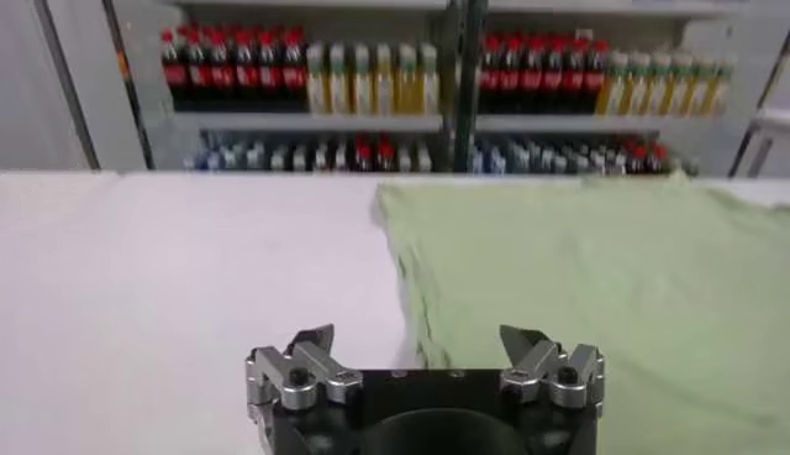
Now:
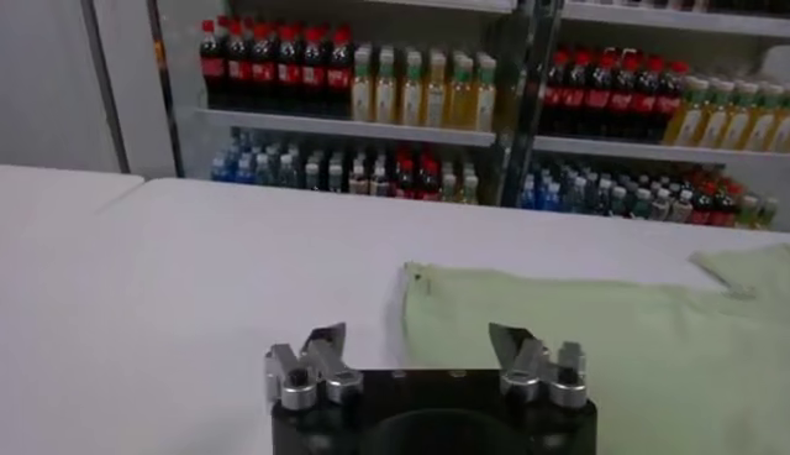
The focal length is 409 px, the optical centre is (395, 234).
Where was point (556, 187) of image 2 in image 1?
[503, 162]
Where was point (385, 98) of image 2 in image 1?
[339, 92]
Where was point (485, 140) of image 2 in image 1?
[434, 124]
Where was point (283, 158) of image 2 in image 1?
[249, 154]
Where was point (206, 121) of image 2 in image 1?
[174, 126]
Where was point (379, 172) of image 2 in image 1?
[340, 160]
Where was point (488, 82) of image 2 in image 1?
[431, 71]
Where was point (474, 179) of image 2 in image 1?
[428, 162]
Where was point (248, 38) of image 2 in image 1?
[207, 45]
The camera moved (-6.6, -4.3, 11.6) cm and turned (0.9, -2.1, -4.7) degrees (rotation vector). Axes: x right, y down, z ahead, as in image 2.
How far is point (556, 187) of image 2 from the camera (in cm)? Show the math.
Same point in image 1: (503, 162)
Lens distortion: small
Without the rotation = (503, 162) rotated by (-0.9, 2.1, 4.7) degrees = (524, 178)
Shift in x = 524 - 556 = -32 px
Pixels from centre = 524 - 395 = 129 px
Depth = (focal length · move right - pixels from centre · move ahead) / shift = (409 · (-6.6) - 129 · 11.6) / (-32) = (-2699.4 - 1496.4) / (-32) = -4195.8 / (-32) = 131.1 cm
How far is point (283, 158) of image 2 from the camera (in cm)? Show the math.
Same point in image 1: (249, 154)
Lens distortion: small
Without the rotation = (249, 154) rotated by (-0.9, 2.1, 4.7) degrees = (273, 151)
Shift in x = 273 - 283 = -10 px
Pixels from centre = 273 - 395 = -122 px
Depth = (focal length · move right - pixels from centre · move ahead) / shift = (409 · (-6.6) - (-122) · 11.6) / (-10) = (-2699.4 - (-1415.2)) / (-10) = -1284.2 / (-10) = 128.4 cm
